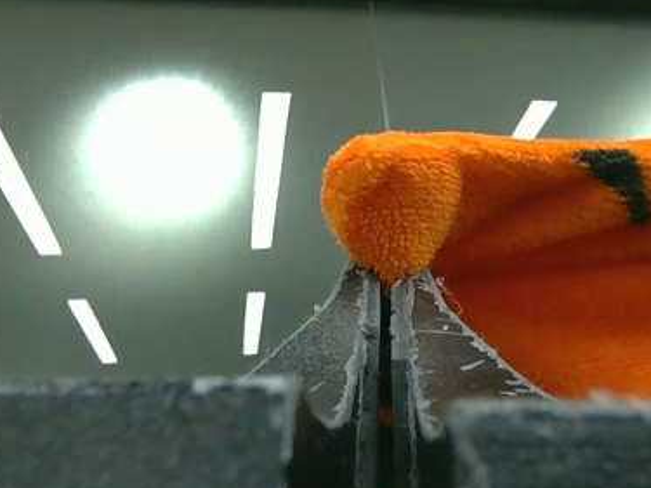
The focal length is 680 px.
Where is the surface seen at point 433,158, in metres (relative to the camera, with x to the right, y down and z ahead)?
(0.022, -0.017, 0.134)

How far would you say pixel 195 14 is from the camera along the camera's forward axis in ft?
6.751

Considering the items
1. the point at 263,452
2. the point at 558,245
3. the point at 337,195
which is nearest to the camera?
the point at 263,452

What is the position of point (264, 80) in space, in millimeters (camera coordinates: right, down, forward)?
(-184, -500, 2058)

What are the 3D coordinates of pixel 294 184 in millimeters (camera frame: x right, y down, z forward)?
(-93, -183, 2083)

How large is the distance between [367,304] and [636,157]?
0.081 metres

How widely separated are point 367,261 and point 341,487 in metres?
0.077

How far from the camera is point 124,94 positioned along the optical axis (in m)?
2.007

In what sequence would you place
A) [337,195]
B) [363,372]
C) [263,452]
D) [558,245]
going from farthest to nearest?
1. [558,245]
2. [337,195]
3. [363,372]
4. [263,452]

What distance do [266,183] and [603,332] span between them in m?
1.922

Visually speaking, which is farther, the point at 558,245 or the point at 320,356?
the point at 558,245

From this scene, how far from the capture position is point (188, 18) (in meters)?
2.051

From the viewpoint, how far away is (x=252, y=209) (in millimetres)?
2070

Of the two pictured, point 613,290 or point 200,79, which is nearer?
point 613,290

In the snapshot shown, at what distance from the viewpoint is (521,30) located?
2202 mm

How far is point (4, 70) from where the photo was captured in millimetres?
1974

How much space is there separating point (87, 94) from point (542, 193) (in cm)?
203.2

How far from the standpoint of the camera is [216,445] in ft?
0.112

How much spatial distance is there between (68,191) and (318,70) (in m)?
0.816

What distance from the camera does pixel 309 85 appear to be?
81.67 inches

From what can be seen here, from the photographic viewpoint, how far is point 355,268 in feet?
0.425

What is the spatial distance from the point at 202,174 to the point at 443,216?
1.956 metres

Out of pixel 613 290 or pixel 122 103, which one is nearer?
pixel 613 290
